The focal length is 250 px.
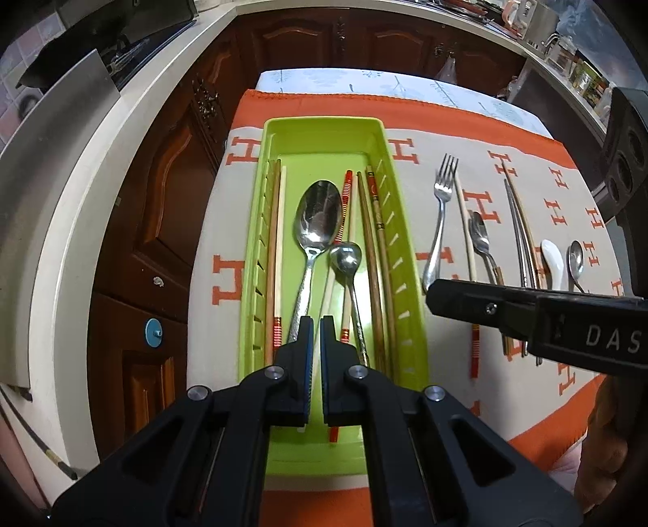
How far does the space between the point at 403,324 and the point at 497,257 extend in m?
0.144

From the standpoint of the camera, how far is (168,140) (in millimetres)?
298

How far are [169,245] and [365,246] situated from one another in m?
0.276

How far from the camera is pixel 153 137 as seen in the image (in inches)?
9.91

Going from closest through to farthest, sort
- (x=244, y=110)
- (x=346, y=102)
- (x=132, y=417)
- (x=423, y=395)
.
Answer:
(x=423, y=395) < (x=132, y=417) < (x=244, y=110) < (x=346, y=102)

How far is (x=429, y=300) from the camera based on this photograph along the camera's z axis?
120 mm

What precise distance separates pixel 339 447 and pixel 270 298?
5.15 inches

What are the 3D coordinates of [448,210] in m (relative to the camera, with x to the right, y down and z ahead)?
(0.138, -0.048, 0.236)

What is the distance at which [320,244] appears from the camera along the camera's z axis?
0.204m

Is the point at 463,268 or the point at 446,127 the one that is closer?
the point at 463,268

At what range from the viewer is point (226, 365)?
17.4cm

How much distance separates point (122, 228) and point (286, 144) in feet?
0.664

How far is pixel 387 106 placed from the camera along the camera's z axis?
0.304m

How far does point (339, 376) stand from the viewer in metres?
0.081

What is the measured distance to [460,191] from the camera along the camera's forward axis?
0.243 meters

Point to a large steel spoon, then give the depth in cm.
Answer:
(317, 219), 20.4 cm

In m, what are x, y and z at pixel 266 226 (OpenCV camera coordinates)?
(-0.044, -0.025, 0.210)

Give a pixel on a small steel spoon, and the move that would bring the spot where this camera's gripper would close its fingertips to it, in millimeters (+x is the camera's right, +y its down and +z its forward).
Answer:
(345,257), offset (22, -33, 69)

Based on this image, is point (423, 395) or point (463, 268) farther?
point (463, 268)
